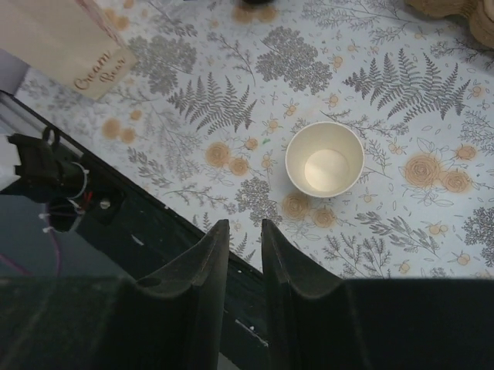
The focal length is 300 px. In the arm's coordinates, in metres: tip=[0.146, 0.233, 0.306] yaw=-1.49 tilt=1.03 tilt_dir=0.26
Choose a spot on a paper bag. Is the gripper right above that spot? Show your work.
Paper bag: at (67, 38)
Going straight down, the gripper lands at: (307, 228)
Gap right in the picture ≈ -0.321 m
Gap up in the picture ≈ 0.269 m
Picture right, in the arm's axes = (cos(yaw), sin(yaw)) = (cos(-1.49), sin(-1.49)) = (0.081, -0.997)
Picture up, in the arm's axes = (-sin(yaw), cos(yaw)) = (0.997, 0.081)
Move = gap right × picture right + gap up × picture up = -0.321 × (0.081, -0.997) + 0.269 × (0.997, 0.081) = (0.242, 0.342) m
Goal = tip + move = (0.146, 0.233) + (0.242, 0.342) = (0.388, 0.575) m
Distance to move = √(0.242² + 0.342²) = 0.419 m
Lined up (within 0.02 m)? 0.419 ≥ 0.02, so no
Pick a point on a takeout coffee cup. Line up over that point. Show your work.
Takeout coffee cup: at (325, 153)
Going straight down, the gripper lands at: (307, 228)
Gap right in the picture ≈ 0.027 m
Gap up in the picture ≈ 0.104 m
Picture right, in the arm's axes = (cos(yaw), sin(yaw)) = (cos(-1.49), sin(-1.49)) = (0.081, -0.997)
Picture up, in the arm's axes = (-sin(yaw), cos(yaw)) = (0.997, 0.081)
Move = gap right × picture right + gap up × picture up = 0.027 × (0.081, -0.997) + 0.104 × (0.997, 0.081) = (0.106, -0.018) m
Goal = tip + move = (0.146, 0.233) + (0.106, -0.018) = (0.252, 0.215) m
Distance to move = √(0.106² + (-0.018)²) = 0.108 m
Lined up to begin with (within 0.02 m)? 0.108 ≥ 0.02, so no
